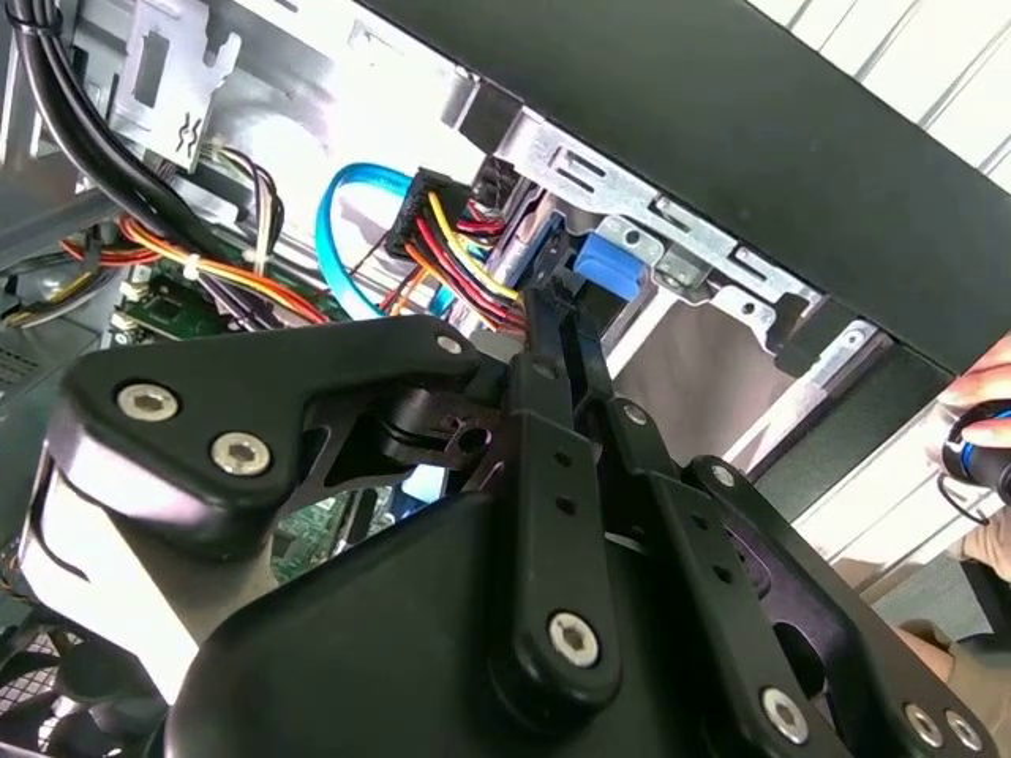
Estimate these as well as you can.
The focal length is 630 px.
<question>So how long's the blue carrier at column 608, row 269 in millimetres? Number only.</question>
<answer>18</answer>
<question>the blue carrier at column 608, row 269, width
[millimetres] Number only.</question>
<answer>11</answer>
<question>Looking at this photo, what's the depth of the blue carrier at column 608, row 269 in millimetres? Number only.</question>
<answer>151</answer>
